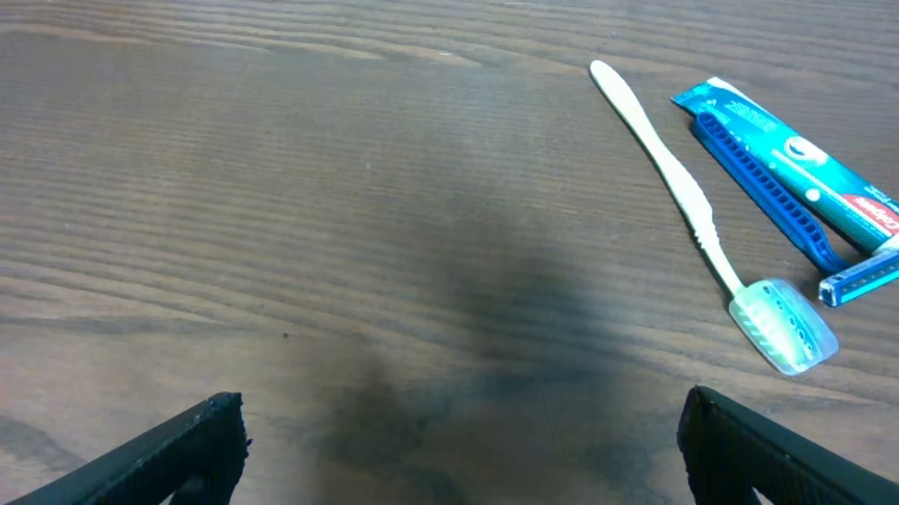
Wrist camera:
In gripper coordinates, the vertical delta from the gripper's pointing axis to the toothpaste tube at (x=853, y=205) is 0.3 centimeters up.
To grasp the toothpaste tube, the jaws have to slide right.
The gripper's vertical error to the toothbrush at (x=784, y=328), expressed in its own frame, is 3.3 centimeters down.
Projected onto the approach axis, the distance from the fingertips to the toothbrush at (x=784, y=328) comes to 7.6 centimeters.
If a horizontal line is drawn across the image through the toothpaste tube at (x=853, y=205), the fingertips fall below it.
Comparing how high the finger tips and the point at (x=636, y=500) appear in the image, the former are higher.
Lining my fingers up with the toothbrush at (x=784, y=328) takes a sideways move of 13.1 centimeters to the right.
